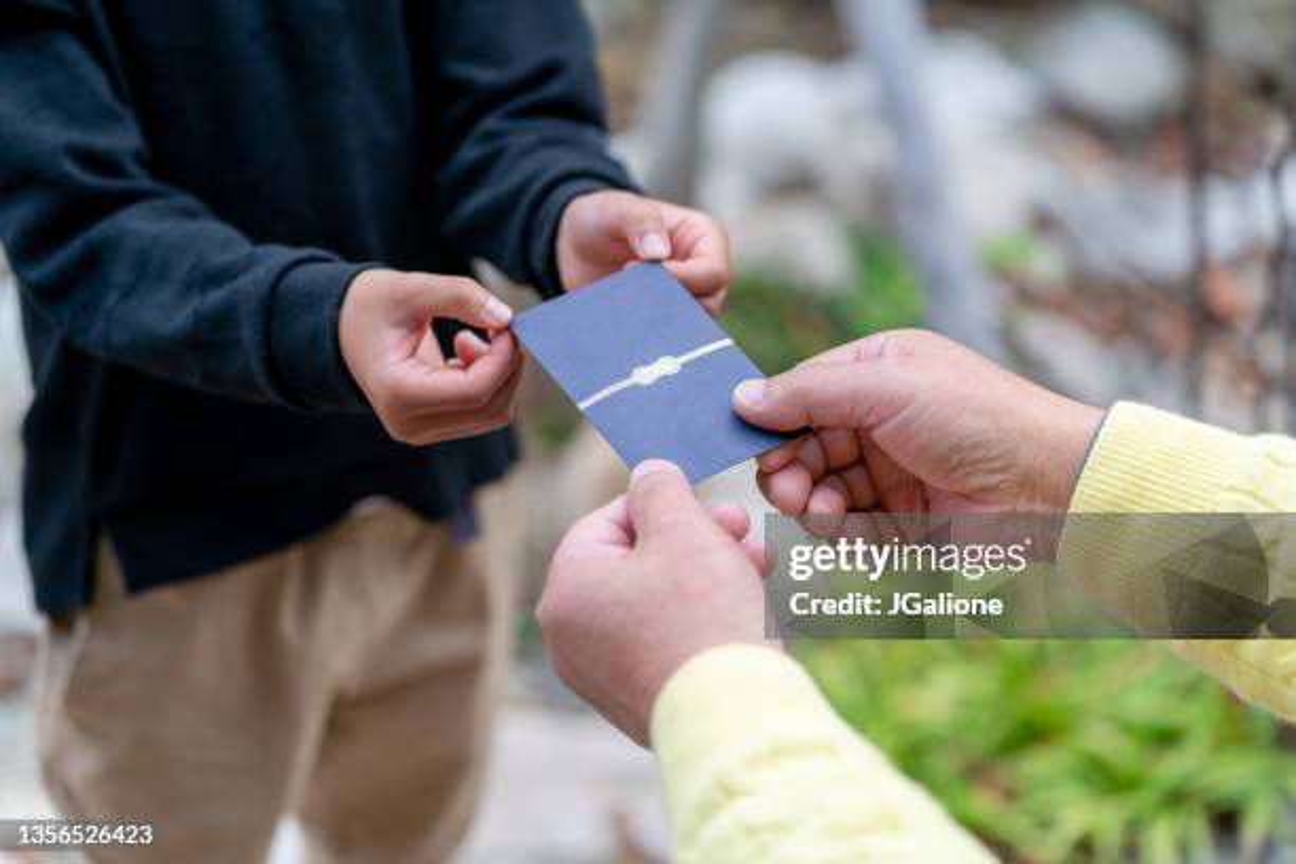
Query: I'd like to know the width of the blue envelope at [649, 369].
a: 3 cm b: 6 cm
Result: b
Query: How long is the white cord on envelope at [653, 373], as best you can tell?
a: 11 cm b: 20 cm c: 6 cm d: 4 cm
Result: c
Query: For this image, determine the depth of the blue envelope at [649, 369].
a: 48 cm b: 91 cm
Result: b
